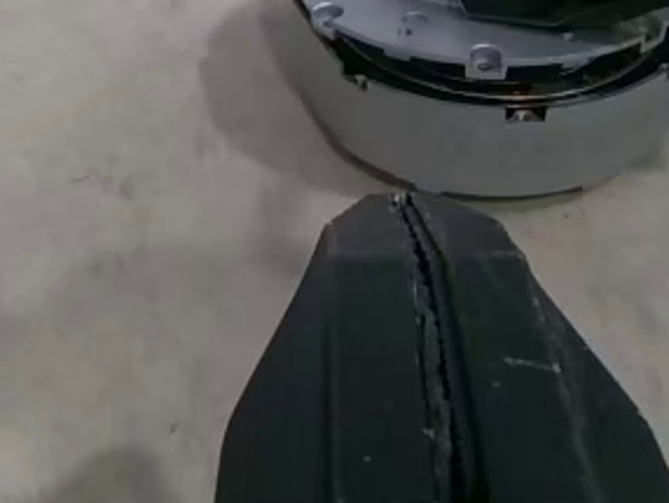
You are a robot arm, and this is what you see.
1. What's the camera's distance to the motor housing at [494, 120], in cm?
17.1
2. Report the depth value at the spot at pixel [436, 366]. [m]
0.068
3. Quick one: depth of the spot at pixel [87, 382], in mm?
162
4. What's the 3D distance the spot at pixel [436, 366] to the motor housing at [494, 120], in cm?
11.0
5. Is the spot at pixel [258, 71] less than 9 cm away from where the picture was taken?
no
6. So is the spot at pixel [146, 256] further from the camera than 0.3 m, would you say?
no
